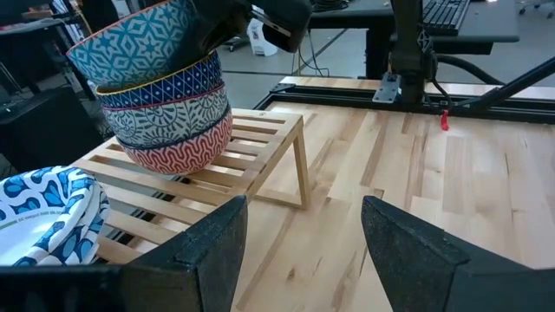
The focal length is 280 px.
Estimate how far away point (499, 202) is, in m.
0.422
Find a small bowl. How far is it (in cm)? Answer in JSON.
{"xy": [195, 79], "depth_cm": 23.8}
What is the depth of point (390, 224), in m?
0.083
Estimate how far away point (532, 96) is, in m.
0.625
